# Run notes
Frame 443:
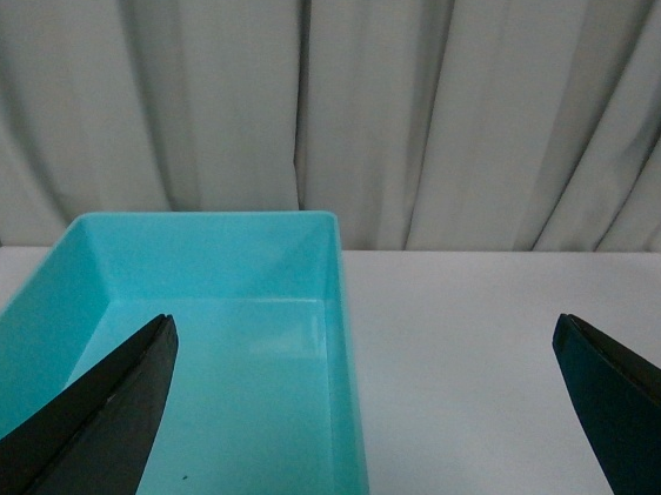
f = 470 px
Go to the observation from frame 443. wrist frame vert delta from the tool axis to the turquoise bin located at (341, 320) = Down 15.6 centimeters
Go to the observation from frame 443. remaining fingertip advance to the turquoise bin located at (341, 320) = 17.2 centimeters
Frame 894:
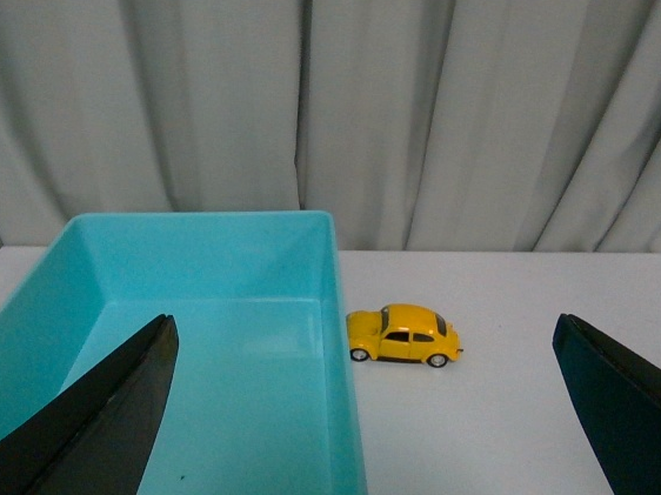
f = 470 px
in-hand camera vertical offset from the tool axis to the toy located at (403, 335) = Down 21.9 centimeters
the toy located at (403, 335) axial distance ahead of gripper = 22.3 centimeters
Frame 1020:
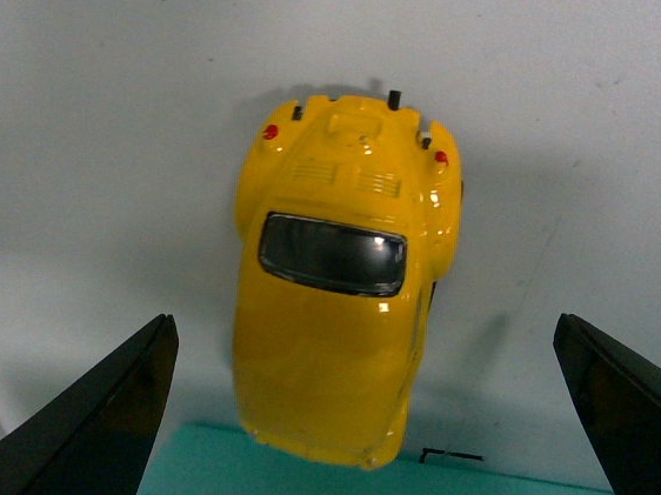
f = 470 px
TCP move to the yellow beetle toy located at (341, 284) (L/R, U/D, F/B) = Left 0.5 centimeters / up 2.3 centimeters / back 1.8 centimeters
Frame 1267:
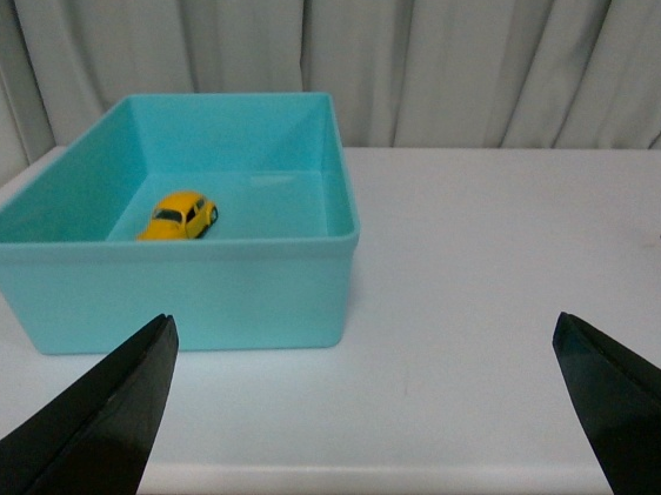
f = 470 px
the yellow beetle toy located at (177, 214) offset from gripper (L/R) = Left 13.8 centimeters
